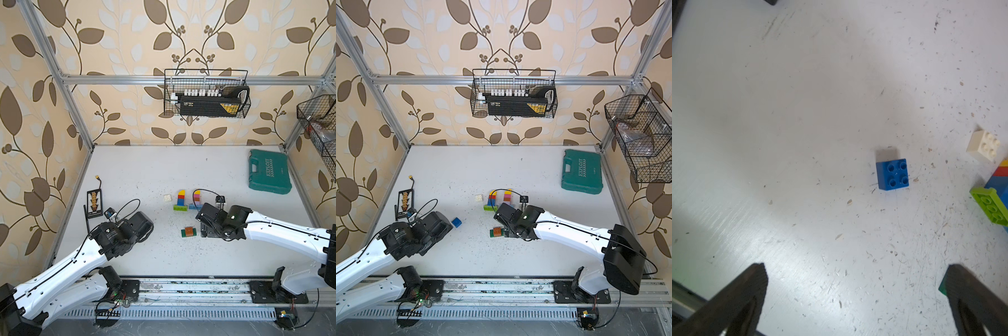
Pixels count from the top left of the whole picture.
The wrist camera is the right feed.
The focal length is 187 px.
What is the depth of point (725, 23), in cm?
18.3
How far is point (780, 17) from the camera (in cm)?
19.8
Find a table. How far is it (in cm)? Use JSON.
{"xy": [763, 131], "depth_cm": 19.3}
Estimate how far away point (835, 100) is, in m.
0.216
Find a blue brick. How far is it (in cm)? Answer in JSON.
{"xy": [892, 174], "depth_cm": 21.6}
